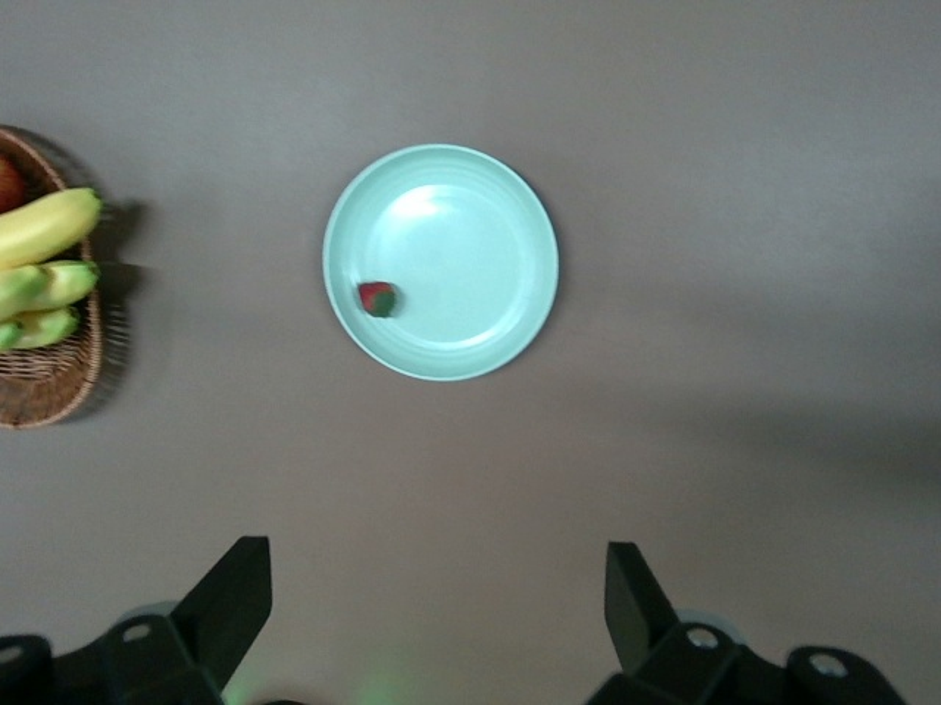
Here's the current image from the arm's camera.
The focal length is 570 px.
Tell me if the plate at (438, 221) would slide into a 50 cm opening without touching the sides.
(1) No
(2) Yes
2

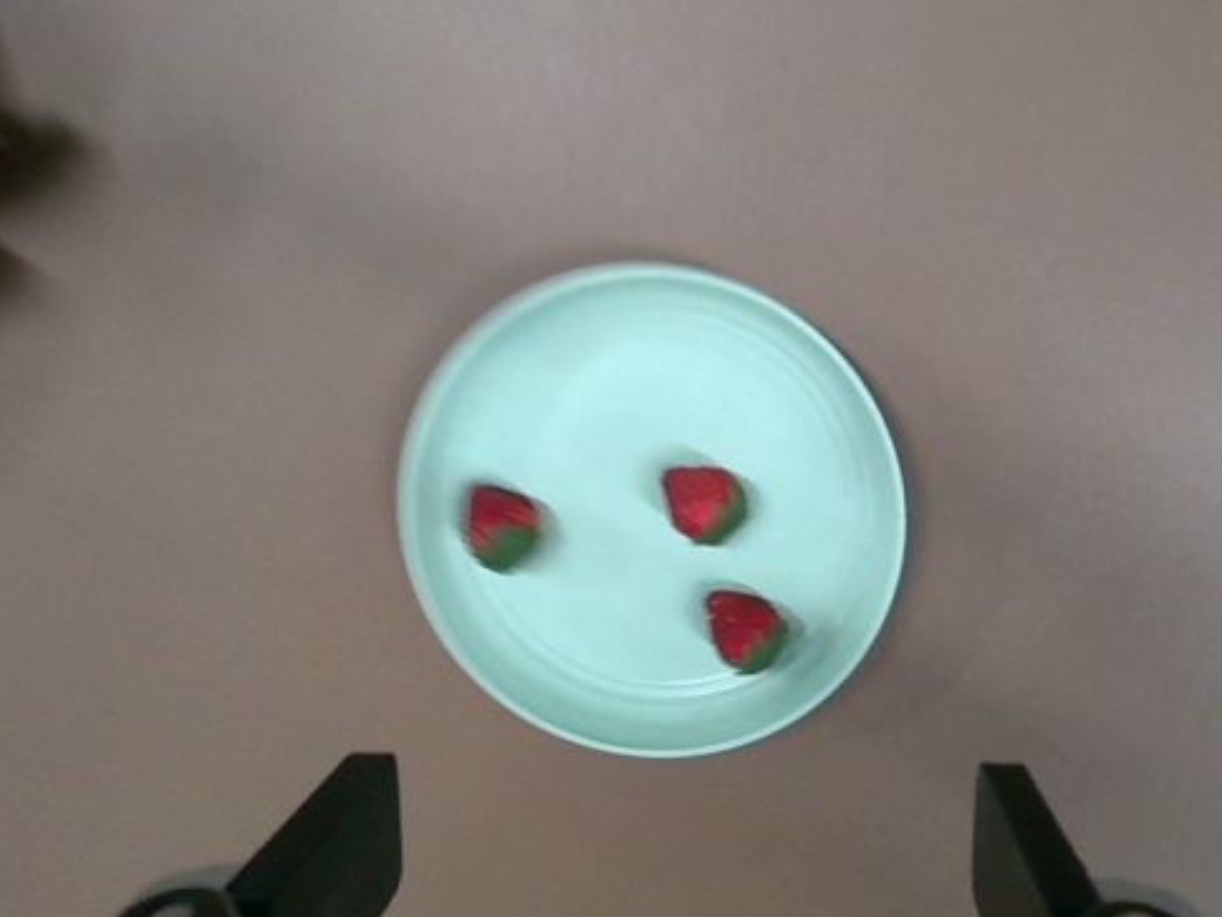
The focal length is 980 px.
Tell me if the strawberry at (746, 625) would slide into a 1.6 cm opening without touching the sides.
(1) No
(2) Yes
1

